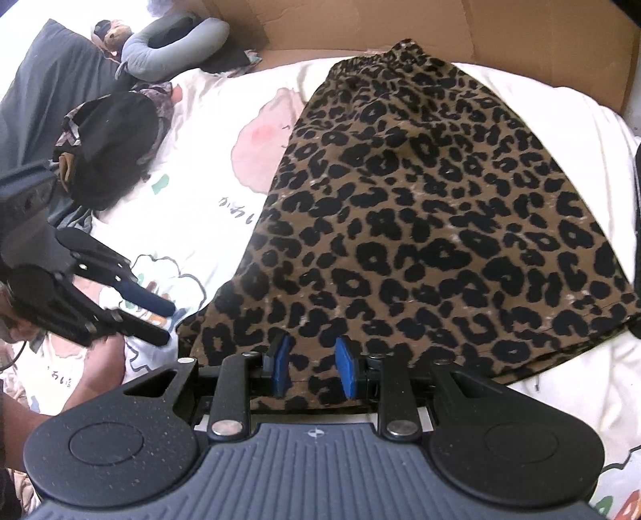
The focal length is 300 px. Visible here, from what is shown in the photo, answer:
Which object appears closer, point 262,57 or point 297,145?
point 297,145

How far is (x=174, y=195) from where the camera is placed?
0.384m

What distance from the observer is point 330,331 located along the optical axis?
20.8 centimetres

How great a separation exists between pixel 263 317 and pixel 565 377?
223mm

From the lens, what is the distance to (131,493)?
0.033 meters

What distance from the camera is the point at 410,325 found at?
0.194 metres

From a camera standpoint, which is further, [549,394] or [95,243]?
[95,243]

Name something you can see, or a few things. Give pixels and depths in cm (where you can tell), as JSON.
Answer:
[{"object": "black cap", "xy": [107, 147], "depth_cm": 39.6}, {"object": "grey neck pillow", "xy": [172, 43], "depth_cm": 47.2}, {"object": "skirt", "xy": [421, 223], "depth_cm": 20.3}, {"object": "dark pillow", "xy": [48, 80]}]

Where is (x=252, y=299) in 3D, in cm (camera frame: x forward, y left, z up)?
(21.7, 5.0, -2.1)

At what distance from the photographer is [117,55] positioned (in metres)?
0.491

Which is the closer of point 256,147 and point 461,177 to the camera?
point 461,177

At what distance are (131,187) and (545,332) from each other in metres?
0.618

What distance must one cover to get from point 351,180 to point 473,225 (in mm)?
104

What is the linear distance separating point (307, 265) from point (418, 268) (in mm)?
84

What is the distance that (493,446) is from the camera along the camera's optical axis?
46 millimetres

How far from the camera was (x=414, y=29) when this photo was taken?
0.325 m

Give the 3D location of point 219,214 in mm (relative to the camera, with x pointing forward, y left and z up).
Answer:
(324, 115, 66)

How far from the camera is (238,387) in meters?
0.073
